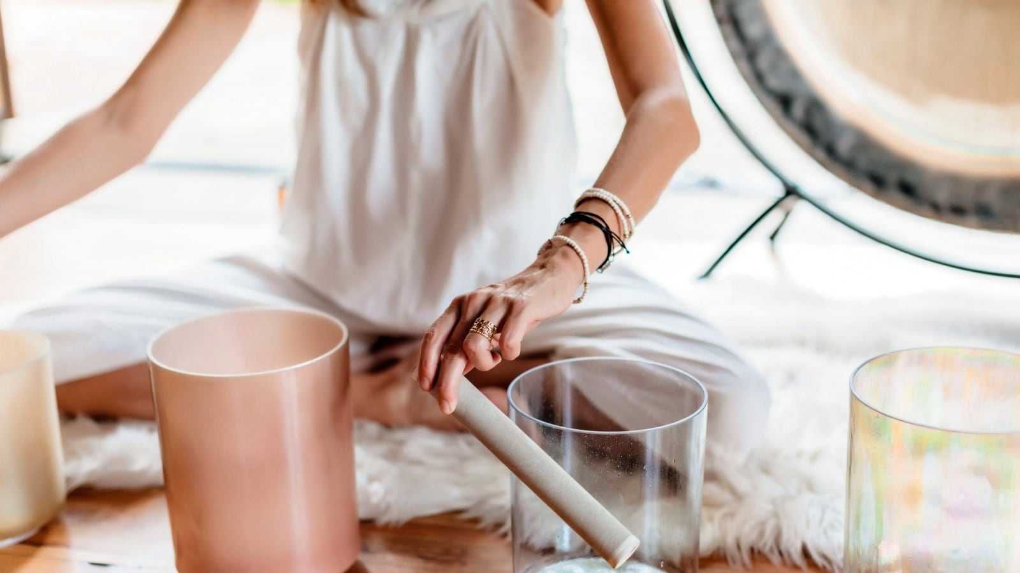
camera depth of the beaded bracelet at [579, 254]: 1.4 m
the black cord bracelet at [605, 232] depth: 1.4 m
camera distance the point at [91, 334] minus the point at [230, 407]: 0.4 m
the point at [879, 466] or the point at [983, 14] farther away: The point at [983, 14]
the suede mallet at [543, 476] distance from viewpoint: 1.2 m
